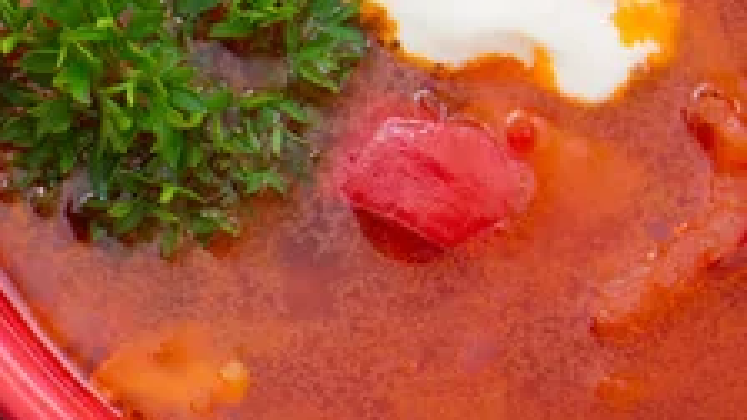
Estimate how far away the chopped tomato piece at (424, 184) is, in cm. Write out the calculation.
Opposite edges: (339, 183), (533, 183)
Actual size ≈ 2.0 cm
Size in the image = 533 - 339 = 194 px
Focal length ≈ 4170 px
Depth = focal length · actual size / size in the image = 4170 · 2.0 / 194 = 43.0 cm
